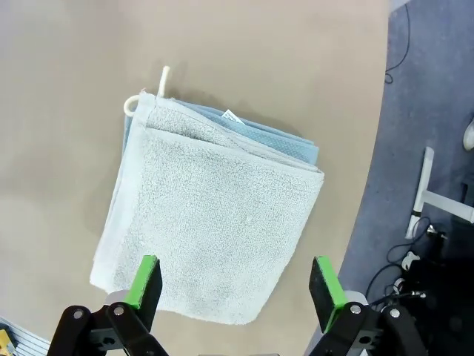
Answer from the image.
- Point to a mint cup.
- Mint cup not found.
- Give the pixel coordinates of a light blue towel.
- x=285, y=142
